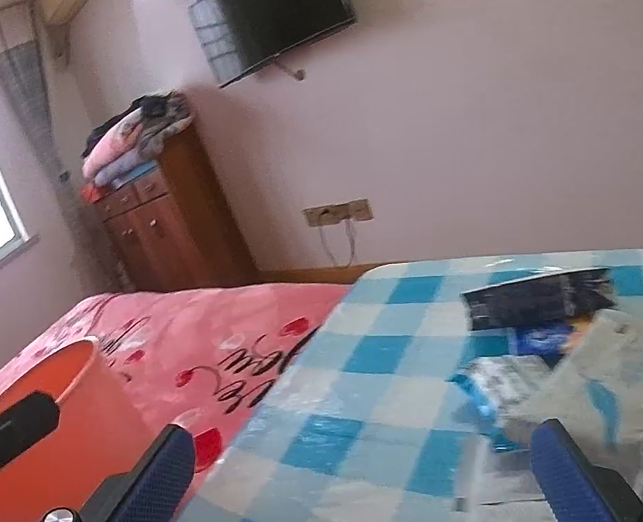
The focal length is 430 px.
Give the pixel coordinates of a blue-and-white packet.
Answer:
[493, 388]

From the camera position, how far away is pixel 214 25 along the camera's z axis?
1.580m

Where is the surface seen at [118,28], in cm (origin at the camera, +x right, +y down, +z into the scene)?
(-120.1, -136.7, 203.3)

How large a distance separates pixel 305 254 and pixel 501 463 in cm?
189.8

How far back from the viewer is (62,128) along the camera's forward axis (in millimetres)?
2453

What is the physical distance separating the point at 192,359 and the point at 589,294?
680 millimetres

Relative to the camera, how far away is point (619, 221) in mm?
1177

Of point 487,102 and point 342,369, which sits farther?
point 487,102

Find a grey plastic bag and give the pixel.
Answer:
(608, 398)

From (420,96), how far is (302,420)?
130.5cm

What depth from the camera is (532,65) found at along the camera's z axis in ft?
3.662

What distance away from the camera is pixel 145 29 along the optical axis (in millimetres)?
1923

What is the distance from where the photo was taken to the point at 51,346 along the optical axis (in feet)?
4.364

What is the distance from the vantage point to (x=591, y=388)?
7.64 inches

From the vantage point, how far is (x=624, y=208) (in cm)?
114.7

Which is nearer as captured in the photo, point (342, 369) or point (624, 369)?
point (624, 369)

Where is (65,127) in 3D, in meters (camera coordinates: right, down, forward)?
(-1.763, -0.948, 2.470)

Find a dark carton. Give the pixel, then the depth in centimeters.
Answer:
(538,297), 31.5 centimeters

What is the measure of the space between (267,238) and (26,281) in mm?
1635

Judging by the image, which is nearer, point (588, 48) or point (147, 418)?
point (147, 418)
